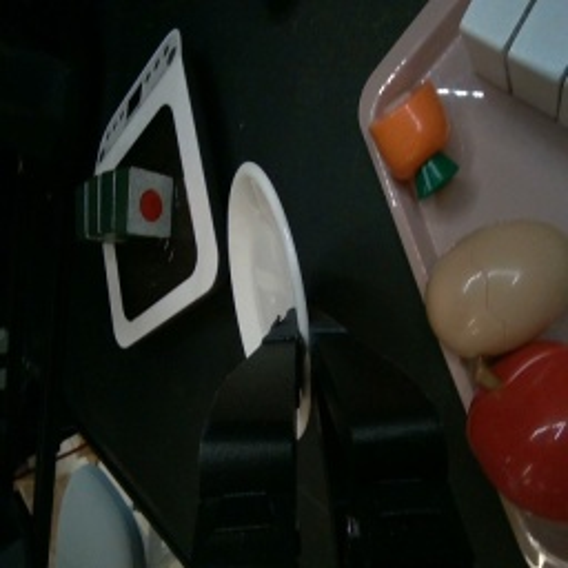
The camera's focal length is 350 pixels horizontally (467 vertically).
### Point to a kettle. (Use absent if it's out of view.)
absent

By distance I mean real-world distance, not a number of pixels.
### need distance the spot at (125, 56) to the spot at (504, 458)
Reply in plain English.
The segment joining the spot at (125, 56) and the spot at (504, 458) has a length of 44.3 cm.

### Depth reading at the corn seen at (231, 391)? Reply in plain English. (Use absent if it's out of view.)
absent

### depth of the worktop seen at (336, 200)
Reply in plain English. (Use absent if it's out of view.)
The z-distance from the camera to the worktop seen at (336, 200) is 22.7 cm.

